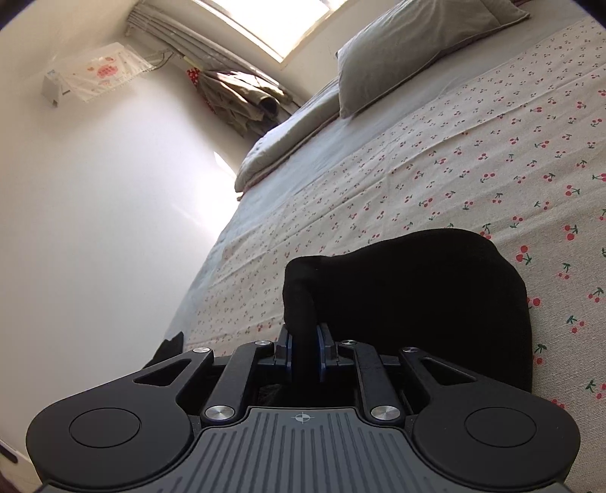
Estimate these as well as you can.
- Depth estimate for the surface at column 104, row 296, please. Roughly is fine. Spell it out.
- one hundred nineteen centimetres
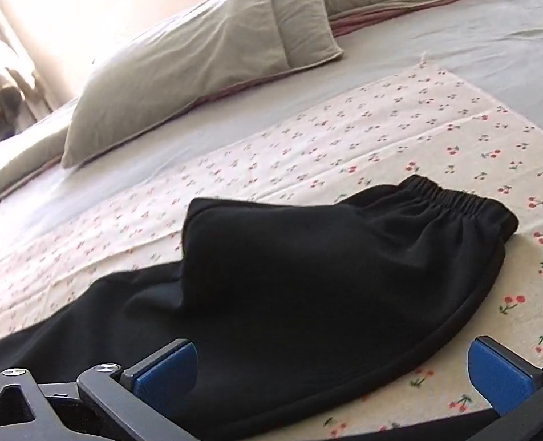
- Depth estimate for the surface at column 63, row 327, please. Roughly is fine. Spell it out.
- thirty-five centimetres
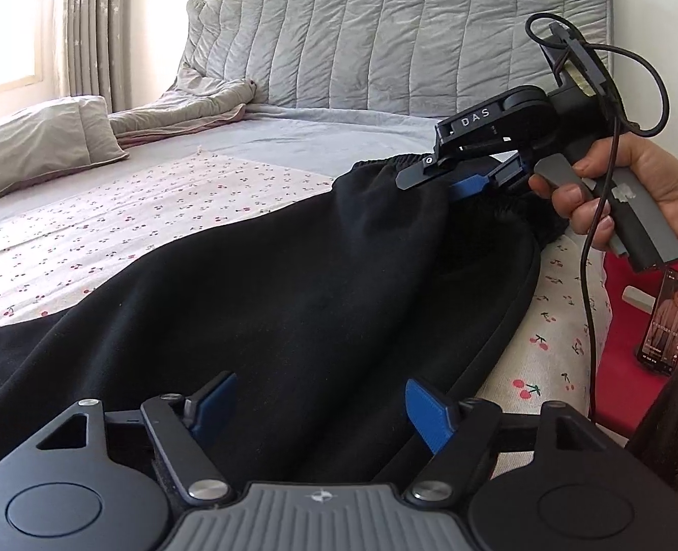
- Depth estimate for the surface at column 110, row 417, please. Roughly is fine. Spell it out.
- eight centimetres
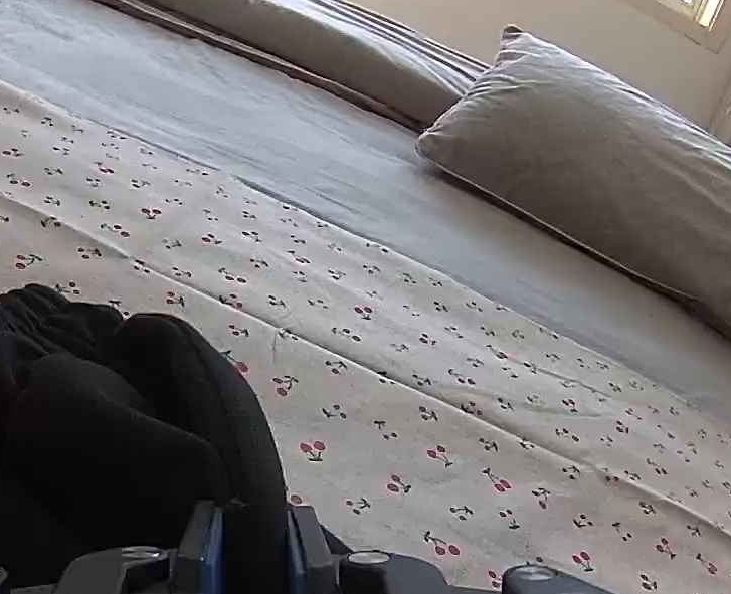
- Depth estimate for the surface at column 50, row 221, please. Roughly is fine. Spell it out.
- forty-two centimetres
